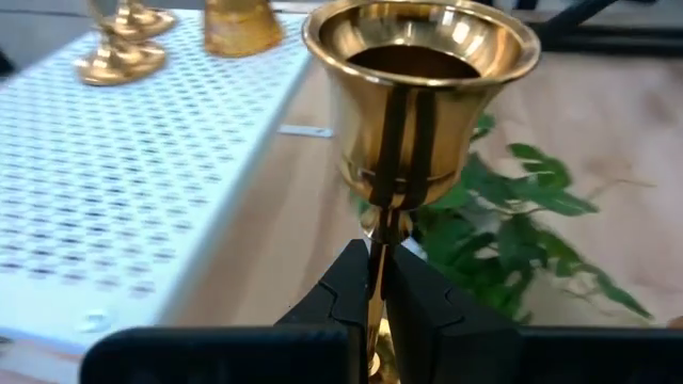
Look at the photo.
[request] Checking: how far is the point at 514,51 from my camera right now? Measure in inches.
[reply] That's 3.1 inches.
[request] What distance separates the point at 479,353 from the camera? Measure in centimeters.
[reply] Somewhere near 4.5 centimeters.
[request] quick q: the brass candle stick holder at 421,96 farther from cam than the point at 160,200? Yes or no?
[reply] no
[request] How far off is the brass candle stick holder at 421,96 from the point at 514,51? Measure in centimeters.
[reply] approx 3.2 centimeters
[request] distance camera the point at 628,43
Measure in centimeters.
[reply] About 53.6 centimeters.
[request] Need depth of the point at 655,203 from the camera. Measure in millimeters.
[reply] About 337 millimeters from the camera.
